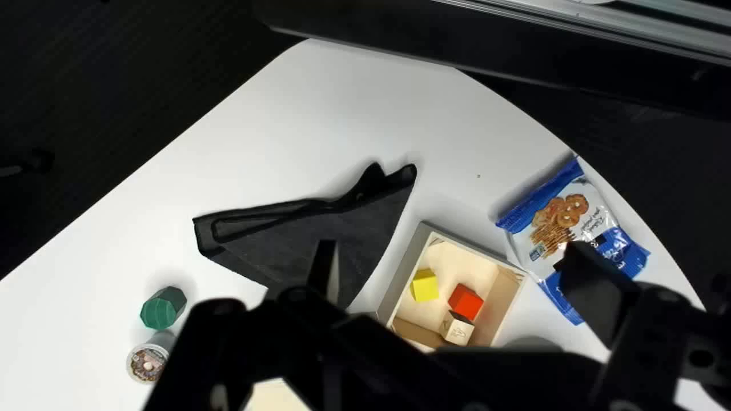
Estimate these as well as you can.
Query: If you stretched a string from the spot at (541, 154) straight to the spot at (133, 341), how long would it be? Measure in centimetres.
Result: Somewhere around 56.2 cm.
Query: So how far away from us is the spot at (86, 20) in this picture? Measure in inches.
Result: The depth is 45.8 in.
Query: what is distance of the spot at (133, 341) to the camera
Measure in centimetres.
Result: The spot at (133, 341) sits about 52.2 cm away.
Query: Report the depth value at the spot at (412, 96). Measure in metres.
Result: That's 0.510 m.
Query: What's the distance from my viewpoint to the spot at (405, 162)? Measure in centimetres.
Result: Maybe 52.0 cm.
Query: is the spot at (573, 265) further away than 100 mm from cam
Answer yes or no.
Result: yes
